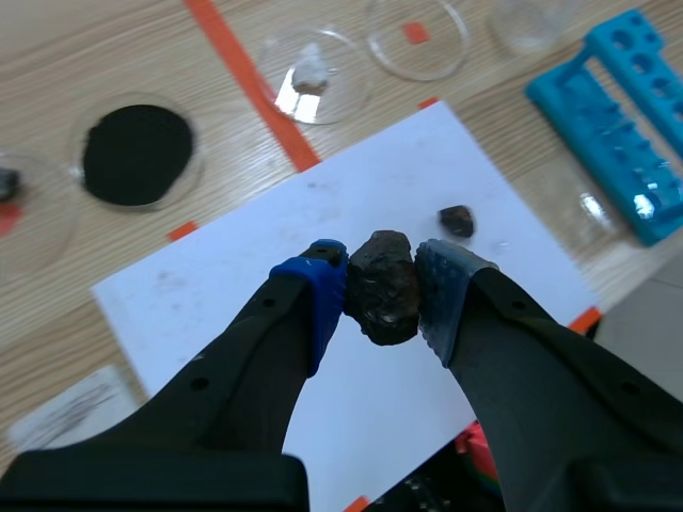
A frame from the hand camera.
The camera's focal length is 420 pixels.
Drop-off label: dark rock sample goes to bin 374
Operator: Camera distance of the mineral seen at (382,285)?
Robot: 127 mm
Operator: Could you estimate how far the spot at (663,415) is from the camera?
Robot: 66 mm
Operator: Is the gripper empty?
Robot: No, it's holding a dark lump.
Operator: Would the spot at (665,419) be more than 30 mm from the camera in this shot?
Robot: yes
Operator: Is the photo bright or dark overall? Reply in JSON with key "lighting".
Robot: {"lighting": "bright"}
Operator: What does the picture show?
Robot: A black gripper with blue tips holds a dark, rock-like lump over a white sheet on a wooden table, with round clear dishes and a blue rack nearby.
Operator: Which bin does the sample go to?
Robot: Bin 374
